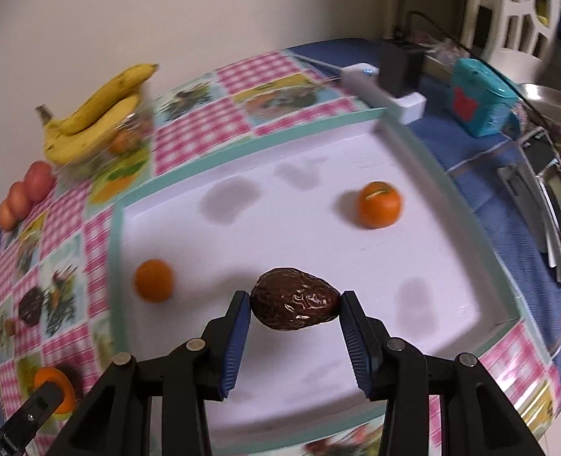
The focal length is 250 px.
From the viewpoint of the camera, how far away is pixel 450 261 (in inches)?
6.50

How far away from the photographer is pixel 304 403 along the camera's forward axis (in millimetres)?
138

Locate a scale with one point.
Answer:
[559, 206]

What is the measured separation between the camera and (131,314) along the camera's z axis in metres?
0.180

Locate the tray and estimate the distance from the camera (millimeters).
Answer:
(314, 239), 193 millimeters

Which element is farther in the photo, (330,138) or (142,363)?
(330,138)

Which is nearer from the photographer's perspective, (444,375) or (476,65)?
(444,375)

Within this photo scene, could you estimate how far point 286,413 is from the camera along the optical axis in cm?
13.6

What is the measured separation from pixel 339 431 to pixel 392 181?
20.0 centimetres

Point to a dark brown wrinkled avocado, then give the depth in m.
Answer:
(293,300), 0.110 m

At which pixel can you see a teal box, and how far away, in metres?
(481, 95), 0.187 metres

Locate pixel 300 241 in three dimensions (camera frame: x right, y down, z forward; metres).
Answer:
(0.015, 0.010, 0.194)

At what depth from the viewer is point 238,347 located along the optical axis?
8.9 cm

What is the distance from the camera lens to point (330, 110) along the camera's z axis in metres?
0.262

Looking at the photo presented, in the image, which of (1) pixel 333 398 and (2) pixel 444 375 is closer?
(2) pixel 444 375

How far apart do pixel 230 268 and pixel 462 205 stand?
192 mm

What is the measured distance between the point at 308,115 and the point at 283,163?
76mm

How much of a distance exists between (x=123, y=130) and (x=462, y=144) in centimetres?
43.1

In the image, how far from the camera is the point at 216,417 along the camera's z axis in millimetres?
139

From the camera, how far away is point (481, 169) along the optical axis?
202 millimetres

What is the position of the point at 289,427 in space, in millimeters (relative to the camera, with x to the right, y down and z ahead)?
(4, 135, 130)
